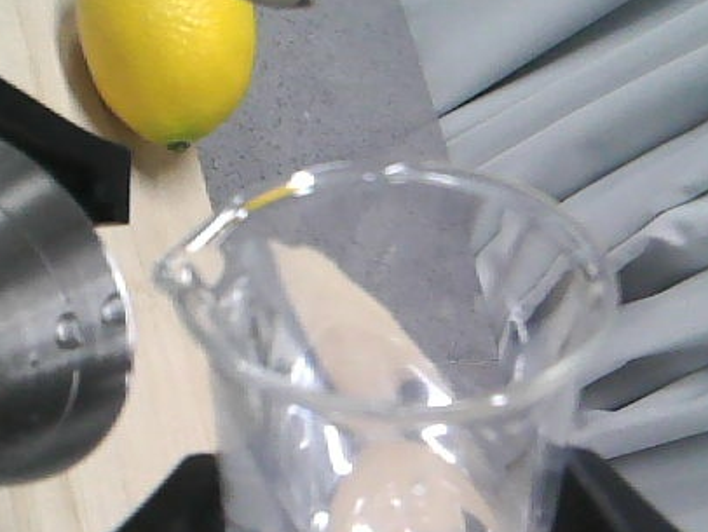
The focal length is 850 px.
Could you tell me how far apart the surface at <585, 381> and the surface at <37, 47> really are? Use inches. 16.2 inches
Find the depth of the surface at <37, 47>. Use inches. 12.3 inches
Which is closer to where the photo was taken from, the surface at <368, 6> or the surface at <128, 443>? The surface at <128, 443>
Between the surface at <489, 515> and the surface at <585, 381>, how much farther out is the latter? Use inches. 18.9 inches
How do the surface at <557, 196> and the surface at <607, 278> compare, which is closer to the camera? The surface at <607, 278>
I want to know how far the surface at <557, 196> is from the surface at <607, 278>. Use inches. 21.7 inches
